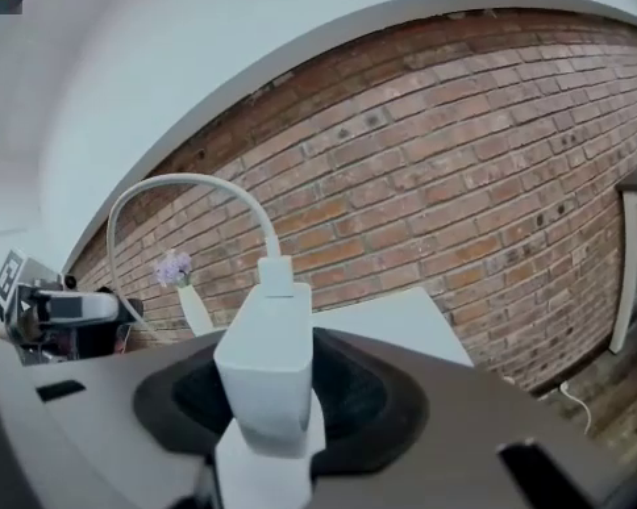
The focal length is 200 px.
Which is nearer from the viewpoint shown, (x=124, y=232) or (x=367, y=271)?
(x=367, y=271)

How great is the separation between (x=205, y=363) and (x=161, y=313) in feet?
3.52

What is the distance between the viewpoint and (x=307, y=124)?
1.602 ft

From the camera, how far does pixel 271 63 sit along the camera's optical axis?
36.3 cm

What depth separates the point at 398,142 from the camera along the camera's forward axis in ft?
1.52

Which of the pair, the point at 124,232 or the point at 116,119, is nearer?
the point at 116,119

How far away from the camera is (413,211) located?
0.50 meters

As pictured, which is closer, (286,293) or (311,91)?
(286,293)

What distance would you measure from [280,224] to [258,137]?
278 mm

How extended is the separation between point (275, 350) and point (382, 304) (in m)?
0.49

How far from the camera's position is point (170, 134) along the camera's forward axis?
440 millimetres

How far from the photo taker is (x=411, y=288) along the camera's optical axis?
54.2cm

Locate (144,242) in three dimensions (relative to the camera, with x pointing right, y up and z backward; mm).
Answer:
(-823, 38, -726)

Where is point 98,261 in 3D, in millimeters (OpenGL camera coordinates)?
(-1527, -96, -891)

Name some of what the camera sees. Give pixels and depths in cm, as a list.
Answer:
- charger [267,371]: 6.5 cm

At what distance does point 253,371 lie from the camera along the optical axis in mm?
65

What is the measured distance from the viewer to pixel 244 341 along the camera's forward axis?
0.256 feet

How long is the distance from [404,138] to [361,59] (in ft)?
0.86
